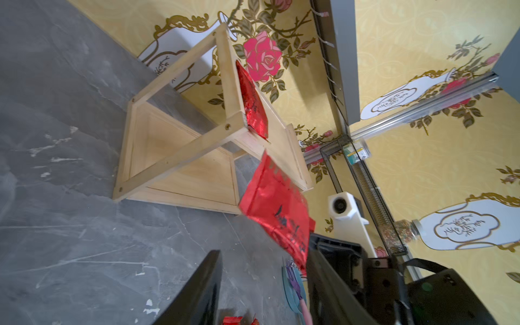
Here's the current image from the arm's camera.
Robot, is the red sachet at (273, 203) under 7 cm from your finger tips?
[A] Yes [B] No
[A] Yes
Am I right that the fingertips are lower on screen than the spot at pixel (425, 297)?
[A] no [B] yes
[A] no
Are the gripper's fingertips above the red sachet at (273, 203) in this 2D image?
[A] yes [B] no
[B] no
